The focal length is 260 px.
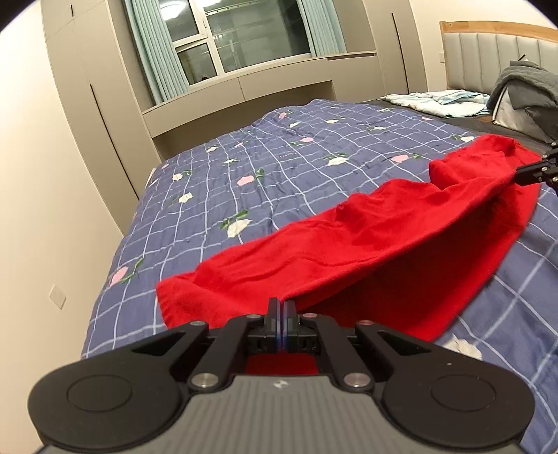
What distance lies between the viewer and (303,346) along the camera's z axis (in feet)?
0.328

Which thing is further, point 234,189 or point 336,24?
point 336,24

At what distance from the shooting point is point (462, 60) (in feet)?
3.570

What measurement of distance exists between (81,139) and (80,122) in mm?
129

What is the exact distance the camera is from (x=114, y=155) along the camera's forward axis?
1.467 metres

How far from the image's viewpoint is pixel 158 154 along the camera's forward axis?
1.572 meters

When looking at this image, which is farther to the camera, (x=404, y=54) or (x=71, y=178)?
(x=404, y=54)

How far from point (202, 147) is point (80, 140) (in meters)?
1.094

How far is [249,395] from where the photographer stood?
0.056 m

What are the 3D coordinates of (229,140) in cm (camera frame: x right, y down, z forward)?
(-23.1, -45.3, 108.2)

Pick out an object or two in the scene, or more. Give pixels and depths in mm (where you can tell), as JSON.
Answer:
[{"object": "red pants", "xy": [349, 251]}, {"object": "floral checked quilt", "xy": [244, 164], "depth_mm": 705}]

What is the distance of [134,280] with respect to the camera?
0.373m

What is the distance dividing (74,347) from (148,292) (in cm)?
101.7

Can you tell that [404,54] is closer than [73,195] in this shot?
No

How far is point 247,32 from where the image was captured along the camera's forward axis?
1868mm

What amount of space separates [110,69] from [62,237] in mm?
1128

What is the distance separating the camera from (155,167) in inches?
63.36

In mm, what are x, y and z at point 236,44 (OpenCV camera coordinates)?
(-425, -1863, 1898)
